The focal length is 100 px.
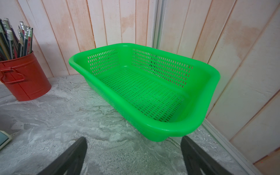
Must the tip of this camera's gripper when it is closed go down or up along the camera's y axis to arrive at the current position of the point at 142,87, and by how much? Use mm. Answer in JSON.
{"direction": "up", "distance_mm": 46}

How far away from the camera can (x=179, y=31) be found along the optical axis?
0.35 m

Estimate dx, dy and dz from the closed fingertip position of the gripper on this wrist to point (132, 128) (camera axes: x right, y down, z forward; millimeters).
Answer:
(-6, 41, 134)

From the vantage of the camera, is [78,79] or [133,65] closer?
[78,79]

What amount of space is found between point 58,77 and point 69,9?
247 millimetres

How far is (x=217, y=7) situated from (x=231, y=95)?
201 mm

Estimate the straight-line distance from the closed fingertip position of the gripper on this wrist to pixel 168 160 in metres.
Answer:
0.13

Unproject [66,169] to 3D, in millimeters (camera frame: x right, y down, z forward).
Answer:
(-47, 53, 68)

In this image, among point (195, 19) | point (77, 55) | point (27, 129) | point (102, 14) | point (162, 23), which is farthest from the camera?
point (162, 23)

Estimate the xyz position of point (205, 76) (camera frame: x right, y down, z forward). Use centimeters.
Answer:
(18.3, -2.4, 25.4)

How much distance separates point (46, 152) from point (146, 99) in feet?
0.81

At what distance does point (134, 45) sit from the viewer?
1.402 feet

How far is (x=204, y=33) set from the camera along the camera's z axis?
27.1 cm

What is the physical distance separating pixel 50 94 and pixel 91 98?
141 mm

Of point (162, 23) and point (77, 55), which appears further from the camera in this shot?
point (162, 23)

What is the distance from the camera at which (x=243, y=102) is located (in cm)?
21.7

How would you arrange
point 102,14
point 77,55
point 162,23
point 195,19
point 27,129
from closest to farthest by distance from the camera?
point 27,129 < point 195,19 < point 77,55 < point 102,14 < point 162,23

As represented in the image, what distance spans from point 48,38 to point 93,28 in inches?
6.70

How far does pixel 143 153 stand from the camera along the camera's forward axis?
18.7cm

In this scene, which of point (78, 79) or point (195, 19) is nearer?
point (195, 19)

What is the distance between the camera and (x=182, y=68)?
0.32 m

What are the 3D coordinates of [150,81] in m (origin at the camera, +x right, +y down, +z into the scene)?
(0.063, -0.020, 0.389)

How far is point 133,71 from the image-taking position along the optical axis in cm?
44.6

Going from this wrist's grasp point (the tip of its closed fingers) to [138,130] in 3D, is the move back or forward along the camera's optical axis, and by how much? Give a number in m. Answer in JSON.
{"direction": "forward", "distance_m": 0.120}

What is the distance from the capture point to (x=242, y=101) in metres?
0.22

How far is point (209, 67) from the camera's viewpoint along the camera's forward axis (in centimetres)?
25.4

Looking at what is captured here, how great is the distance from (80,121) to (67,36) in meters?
0.33
